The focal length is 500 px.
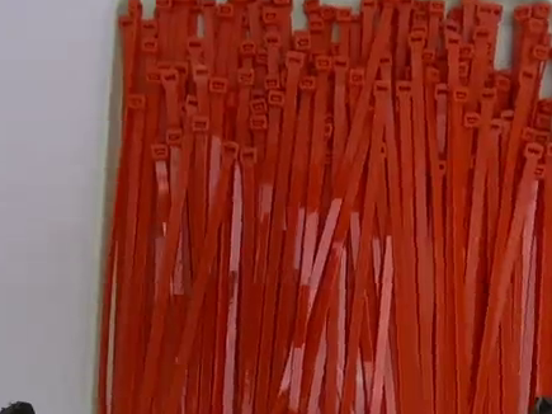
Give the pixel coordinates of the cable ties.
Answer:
(345, 268)

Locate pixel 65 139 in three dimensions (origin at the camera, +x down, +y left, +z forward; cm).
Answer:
(-3.7, 11.7, 28.0)

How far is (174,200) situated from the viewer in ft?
0.877

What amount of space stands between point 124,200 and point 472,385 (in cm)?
21.6

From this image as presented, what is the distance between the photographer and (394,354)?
0.858 feet

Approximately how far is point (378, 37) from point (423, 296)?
144 millimetres

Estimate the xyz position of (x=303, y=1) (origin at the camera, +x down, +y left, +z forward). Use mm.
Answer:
(-117, -16, 292)

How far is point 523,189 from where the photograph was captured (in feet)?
0.892

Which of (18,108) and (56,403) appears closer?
(56,403)

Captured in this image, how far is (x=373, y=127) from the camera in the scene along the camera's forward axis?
272 millimetres

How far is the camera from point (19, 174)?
0.276 meters

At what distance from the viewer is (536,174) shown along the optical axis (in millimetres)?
274

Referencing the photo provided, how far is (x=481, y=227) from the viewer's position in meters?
0.272

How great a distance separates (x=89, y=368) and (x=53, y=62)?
172mm

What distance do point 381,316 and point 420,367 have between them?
3.6cm

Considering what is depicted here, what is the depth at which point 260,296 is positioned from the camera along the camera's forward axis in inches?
10.36
